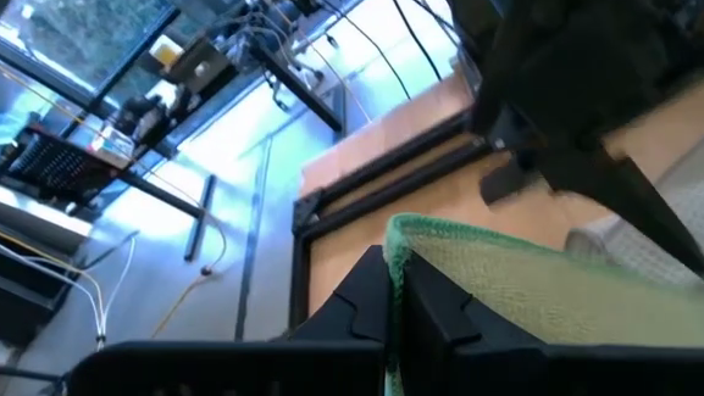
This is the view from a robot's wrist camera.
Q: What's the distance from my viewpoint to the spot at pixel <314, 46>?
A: 119.8 inches
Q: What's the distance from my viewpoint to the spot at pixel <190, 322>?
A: 91.6 inches
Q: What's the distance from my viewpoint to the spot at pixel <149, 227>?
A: 138.0 inches
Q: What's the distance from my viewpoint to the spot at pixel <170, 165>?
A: 155.4 inches
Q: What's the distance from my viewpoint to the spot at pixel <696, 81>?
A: 6.8 inches
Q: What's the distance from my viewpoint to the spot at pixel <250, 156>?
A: 115.0 inches
